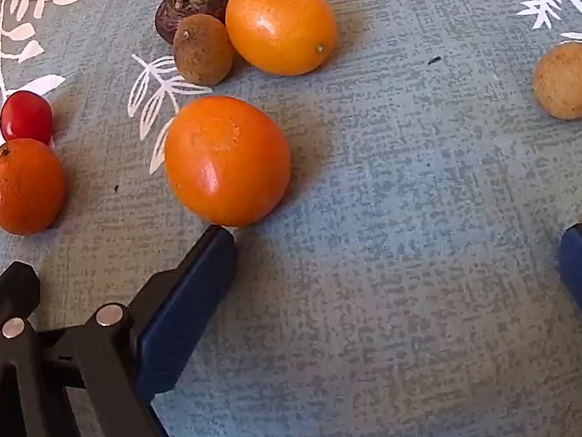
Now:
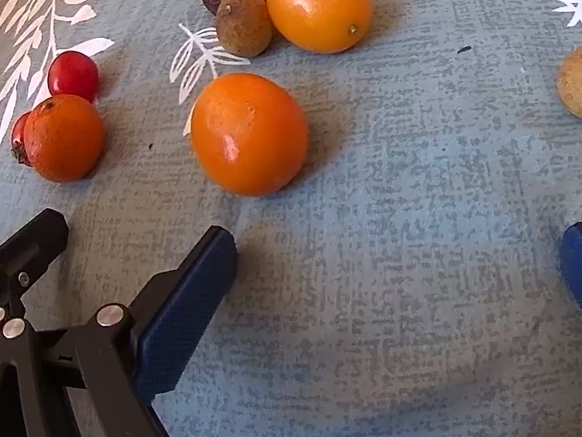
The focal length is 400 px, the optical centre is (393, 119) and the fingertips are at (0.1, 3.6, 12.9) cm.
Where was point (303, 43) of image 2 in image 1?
[268, 66]
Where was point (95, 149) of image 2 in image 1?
[58, 196]
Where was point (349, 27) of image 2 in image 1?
[316, 45]
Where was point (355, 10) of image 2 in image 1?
[321, 26]
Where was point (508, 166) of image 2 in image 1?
[495, 174]
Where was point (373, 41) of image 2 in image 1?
[339, 58]
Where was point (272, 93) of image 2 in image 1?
[249, 113]
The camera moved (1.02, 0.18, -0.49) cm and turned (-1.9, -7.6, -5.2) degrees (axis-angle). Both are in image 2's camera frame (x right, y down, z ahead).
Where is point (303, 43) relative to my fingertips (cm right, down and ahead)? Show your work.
Same point in image 1: (268, 66)
Lens distortion: small
Corrected for the turn = (268, 66) rotated by (1.9, 7.6, 5.2) degrees = (329, 46)
Parallax in x = 329 - 303 = 26 px
Pixels from centre = 329 - 393 = -64 px
Depth = (focal length × move right - pixels from centre × move ahead) / parallax = (400 × 1.02 - (-64) × (-0.49)) / 26 = (408 - 31.36) / 26 = 376.64 / 26 = 14.5 cm
Right of the camera = (x - centre x) × depth / focal length = (303 - 393) × 14.5 / 400 = -3.3 cm
Down from the camera = (y - centre y) × depth / focal length = (43 - 119) × 14.5 / 400 = -2.8 cm
Offset = (right, down, depth) - fingertips = (-3.3, -2.8, 14.5) - (0.1, 3.6, 12.9) = (-3.4, -6.4, 1.6) cm
Between the fingers? no
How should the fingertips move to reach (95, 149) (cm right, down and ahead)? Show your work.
Same point in image 1: (58, 196)
Lens distortion: too large to triangulate
Estimated depth ≈ 13.2 cm
Right of the camera ≈ -12.4 cm
Down from the camera ≈ 1.3 cm
Offset = (right, down, depth) - fingertips = (-12.4, 1.3, 13.2) - (0.1, 3.6, 12.9) = (-12.5, -2.3, 0.3) cm
Between the fingers? no
